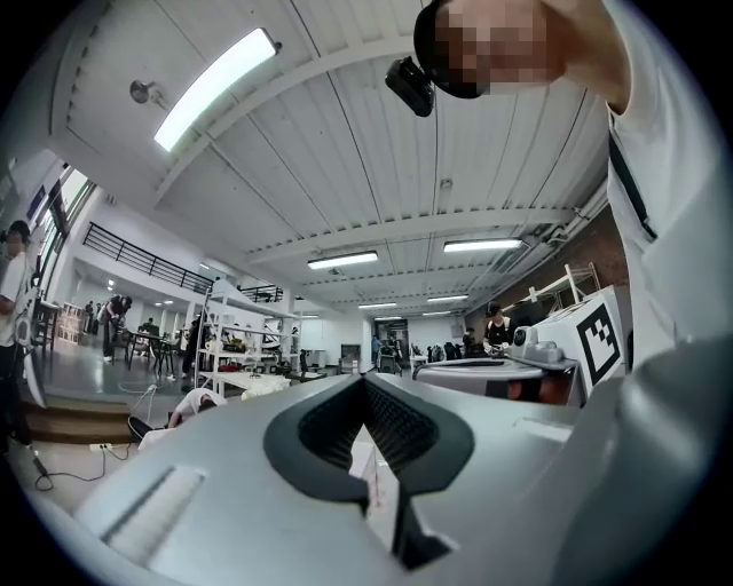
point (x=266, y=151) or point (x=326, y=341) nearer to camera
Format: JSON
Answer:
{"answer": "point (x=266, y=151)"}
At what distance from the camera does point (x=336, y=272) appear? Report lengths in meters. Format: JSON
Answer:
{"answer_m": 3.25}
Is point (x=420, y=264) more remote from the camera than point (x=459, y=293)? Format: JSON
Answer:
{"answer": false}
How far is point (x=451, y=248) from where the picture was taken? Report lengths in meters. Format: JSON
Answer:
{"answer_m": 2.37}
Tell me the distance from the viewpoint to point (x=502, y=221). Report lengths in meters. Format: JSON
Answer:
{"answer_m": 2.02}
